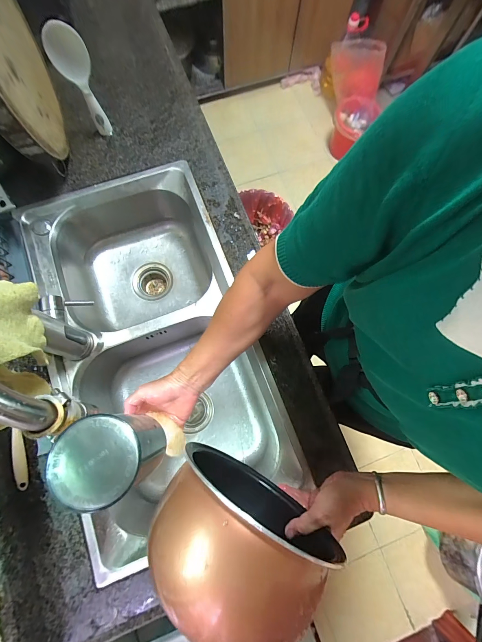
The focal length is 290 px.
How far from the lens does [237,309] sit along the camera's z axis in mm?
418

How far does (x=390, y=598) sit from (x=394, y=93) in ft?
8.605

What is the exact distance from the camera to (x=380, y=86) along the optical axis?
5.552 feet

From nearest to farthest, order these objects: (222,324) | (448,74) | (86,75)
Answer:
(448,74), (222,324), (86,75)

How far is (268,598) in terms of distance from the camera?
29.7 centimetres

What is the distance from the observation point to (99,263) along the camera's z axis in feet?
2.603

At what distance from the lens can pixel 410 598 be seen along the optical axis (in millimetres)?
1168

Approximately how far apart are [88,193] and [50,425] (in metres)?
0.632

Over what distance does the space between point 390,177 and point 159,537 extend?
453mm

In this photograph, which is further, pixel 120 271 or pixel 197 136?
pixel 120 271

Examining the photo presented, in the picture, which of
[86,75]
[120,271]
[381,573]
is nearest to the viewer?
[86,75]

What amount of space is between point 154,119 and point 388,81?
169.7cm

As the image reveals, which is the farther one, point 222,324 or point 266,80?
point 266,80

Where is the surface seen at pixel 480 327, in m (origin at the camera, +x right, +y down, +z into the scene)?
(0.151, 0.004, 0.181)

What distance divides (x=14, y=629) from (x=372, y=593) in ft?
4.380

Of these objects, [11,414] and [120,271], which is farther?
[120,271]

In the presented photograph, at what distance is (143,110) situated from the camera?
74.1cm

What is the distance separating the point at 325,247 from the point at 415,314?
10.1 centimetres

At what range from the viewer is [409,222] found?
8.16 inches

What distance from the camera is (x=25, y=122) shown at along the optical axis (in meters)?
0.505

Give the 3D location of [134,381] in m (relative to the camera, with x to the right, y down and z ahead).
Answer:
(-0.272, 0.154, 0.735)

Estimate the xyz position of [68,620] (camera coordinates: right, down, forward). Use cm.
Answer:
(-27.9, 48.3, 46.4)

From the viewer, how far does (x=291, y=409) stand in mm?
547
